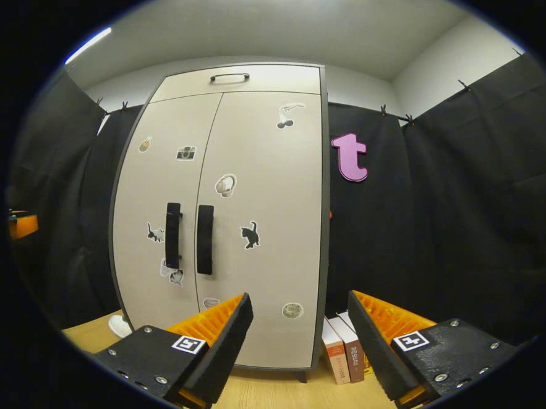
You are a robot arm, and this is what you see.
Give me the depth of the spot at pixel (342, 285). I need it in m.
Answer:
0.892 m
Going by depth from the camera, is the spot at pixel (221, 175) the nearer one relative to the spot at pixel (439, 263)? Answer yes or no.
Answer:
yes
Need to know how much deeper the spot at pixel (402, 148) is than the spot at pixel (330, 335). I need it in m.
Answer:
0.601 m
